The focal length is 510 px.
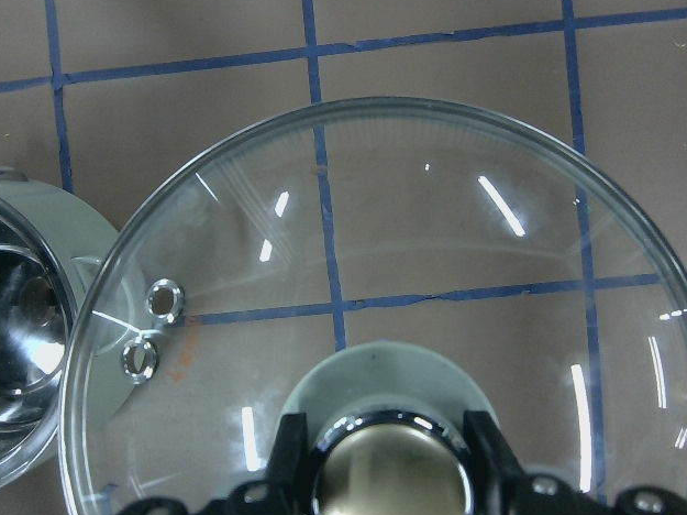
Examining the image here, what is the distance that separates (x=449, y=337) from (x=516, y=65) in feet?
0.841

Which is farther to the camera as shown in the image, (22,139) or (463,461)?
(22,139)

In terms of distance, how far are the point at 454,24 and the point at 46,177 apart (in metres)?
0.406

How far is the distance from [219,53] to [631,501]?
0.473m

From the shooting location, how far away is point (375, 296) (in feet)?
1.575

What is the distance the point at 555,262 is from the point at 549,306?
1.62 inches

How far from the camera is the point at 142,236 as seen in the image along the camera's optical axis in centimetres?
19.8

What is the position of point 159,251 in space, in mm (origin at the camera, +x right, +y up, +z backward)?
(-74, 2, -208)

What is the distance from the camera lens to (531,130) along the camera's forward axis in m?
0.190

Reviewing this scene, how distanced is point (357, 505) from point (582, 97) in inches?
17.64

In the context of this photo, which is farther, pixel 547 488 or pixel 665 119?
pixel 665 119

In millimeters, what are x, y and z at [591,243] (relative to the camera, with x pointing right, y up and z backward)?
(227, 13, -466)

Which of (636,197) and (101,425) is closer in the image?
(101,425)

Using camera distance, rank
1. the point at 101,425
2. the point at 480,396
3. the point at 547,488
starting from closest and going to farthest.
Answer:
the point at 547,488
the point at 480,396
the point at 101,425

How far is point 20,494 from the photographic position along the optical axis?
1.641 feet

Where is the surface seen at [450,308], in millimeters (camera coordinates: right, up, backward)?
(99, -48, -477)

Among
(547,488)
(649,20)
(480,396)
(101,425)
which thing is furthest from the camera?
(649,20)

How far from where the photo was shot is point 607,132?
463 mm

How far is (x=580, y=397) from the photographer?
475mm

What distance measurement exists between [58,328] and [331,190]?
269 millimetres

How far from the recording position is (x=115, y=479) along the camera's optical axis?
20.5 centimetres

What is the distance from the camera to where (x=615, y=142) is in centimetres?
46.3

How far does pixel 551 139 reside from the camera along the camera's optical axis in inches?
7.45
